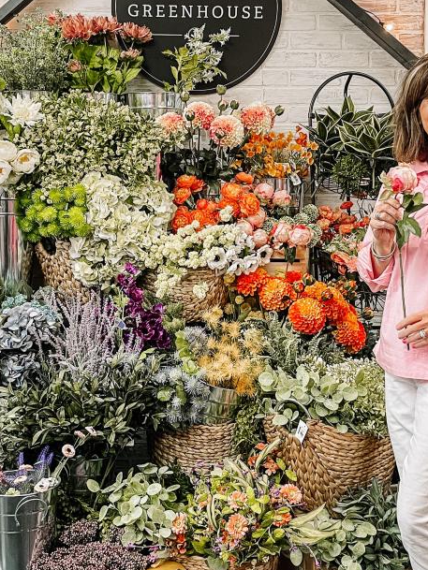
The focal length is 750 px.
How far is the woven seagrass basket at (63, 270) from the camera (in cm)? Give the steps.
Edges: (38, 242), (88, 297)
Physical size ~ 29.4 cm
Size in pixels = sqrt((88 - 38)**2 + (297 - 242)**2) = 74 px
Distance = focal length * physical size / size in pixels = 750 * 29.4 / 74 = 298.0 cm
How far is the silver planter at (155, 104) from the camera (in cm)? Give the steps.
Edges: (127, 105), (184, 103)
Physical size ~ 24.3 cm
Size in pixels = sqrt((184 - 127)**2 + (105 - 103)**2) = 57 px
Distance = focal length * physical size / size in pixels = 750 * 24.3 / 57 = 319.7 cm
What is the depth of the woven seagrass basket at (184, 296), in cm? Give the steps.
Edges: (147, 286), (224, 277)
Physical size ~ 30.1 cm
Size in pixels = sqrt((224 - 147)**2 + (286 - 277)**2) = 78 px
Distance = focal length * physical size / size in pixels = 750 * 30.1 / 78 = 289.4 cm
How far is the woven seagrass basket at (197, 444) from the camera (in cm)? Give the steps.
Edges: (152, 455), (233, 439)
Physical size ~ 30.2 cm
Size in pixels = sqrt((233 - 152)**2 + (455 - 439)**2) = 83 px
Distance = focal length * physical size / size in pixels = 750 * 30.2 / 83 = 272.9 cm
